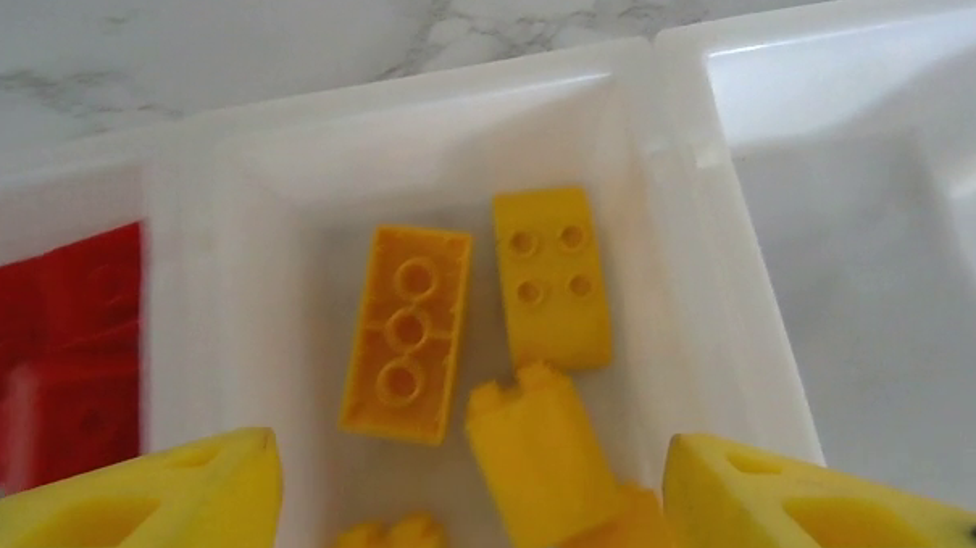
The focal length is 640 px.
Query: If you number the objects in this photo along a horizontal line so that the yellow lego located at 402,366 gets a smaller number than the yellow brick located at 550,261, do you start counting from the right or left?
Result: left
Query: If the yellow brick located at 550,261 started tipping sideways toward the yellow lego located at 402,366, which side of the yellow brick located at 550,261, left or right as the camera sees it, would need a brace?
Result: left
